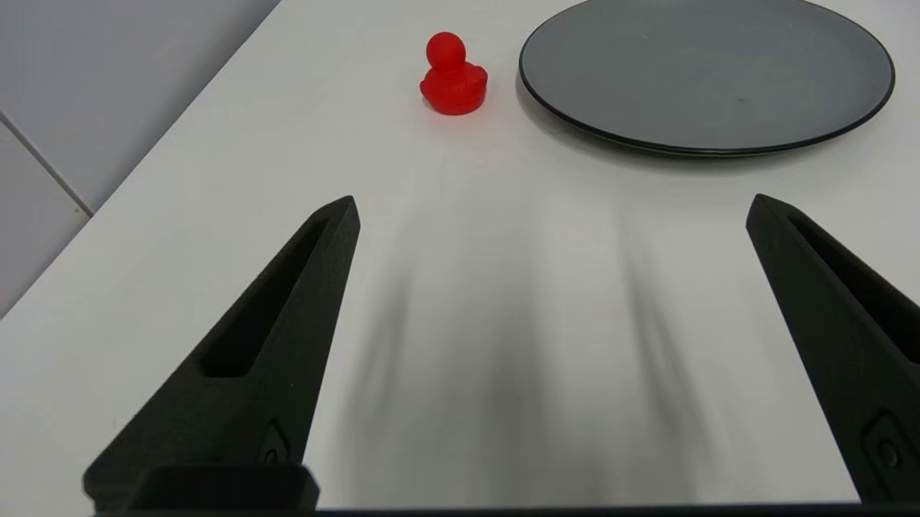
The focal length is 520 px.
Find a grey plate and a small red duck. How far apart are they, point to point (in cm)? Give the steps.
Grey plate: pixel (718, 70), depth: about 34.2 cm
Small red duck: pixel (454, 81), depth: about 33.4 cm
Offset in the image plane: about 17.4 cm
Depth offset = 34.2 - 33.4 = 0.8 cm
Distance = sqrt(offset in the image plane^2 + depth offset^2) = sqrt(17.4^2 + 0.8^2) = 17.4 cm
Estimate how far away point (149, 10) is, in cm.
37.6
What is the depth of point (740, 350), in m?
0.200
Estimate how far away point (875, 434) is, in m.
0.079
